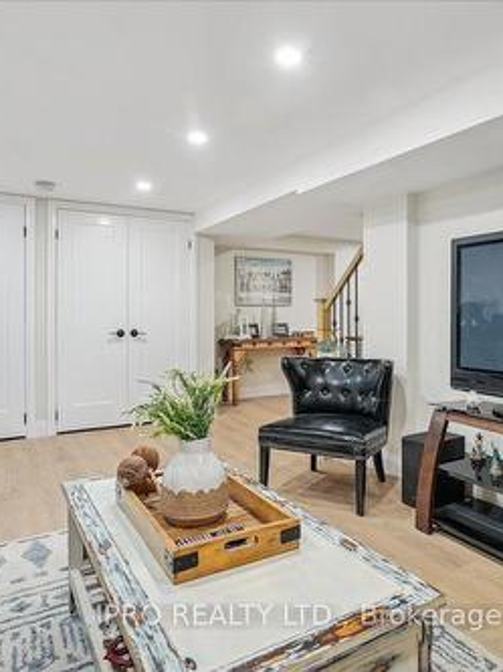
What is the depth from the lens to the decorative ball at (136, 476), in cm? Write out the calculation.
Opposite edges: (136, 454), (137, 495)
True size parallel to the image plane ≈ 14.1 cm
Size in pixels = √((137 − 136)² + (495 − 454)²) = 41 px
Focal length ≈ 490 px
Distance = focal length × true size / size in pixels = 490 × 14.1 / 41 = 168.5 cm
